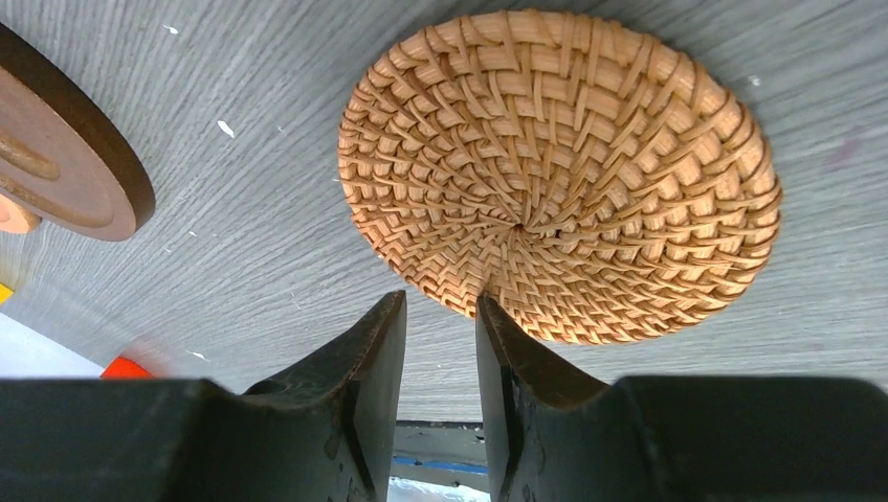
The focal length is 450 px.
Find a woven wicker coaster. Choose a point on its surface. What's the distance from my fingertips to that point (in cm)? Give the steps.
Where the fingertips would meet: at (437, 303), depth ≈ 14.9 cm
Woven wicker coaster: at (556, 173), depth ≈ 10.2 cm
Forward = object depth - fingertip depth = 10.2 - 14.9 = -4.7 cm
Right of the fingertips ≈ 2.8 cm
Down from the fingertips ≈ -3.5 cm
Distance = √(forward² + right² + down²) = √((-4.7)² + 2.8² + (-3.5)²) = 6.5 cm
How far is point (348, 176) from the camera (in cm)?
12.5
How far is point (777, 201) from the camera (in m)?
0.086
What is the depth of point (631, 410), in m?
0.034
